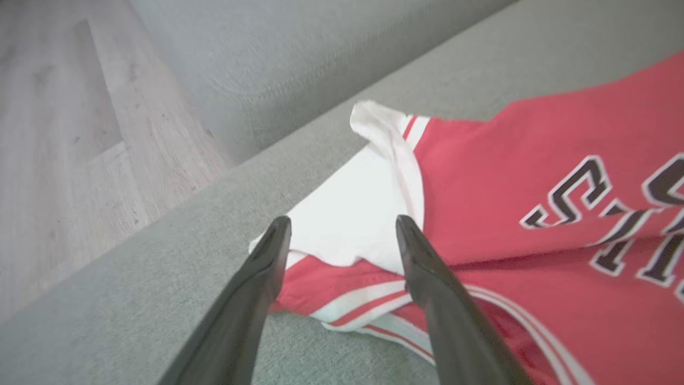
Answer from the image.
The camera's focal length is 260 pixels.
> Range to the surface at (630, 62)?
20.6 cm
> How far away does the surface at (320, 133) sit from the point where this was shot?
22.0 cm
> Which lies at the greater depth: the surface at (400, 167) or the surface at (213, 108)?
the surface at (213, 108)
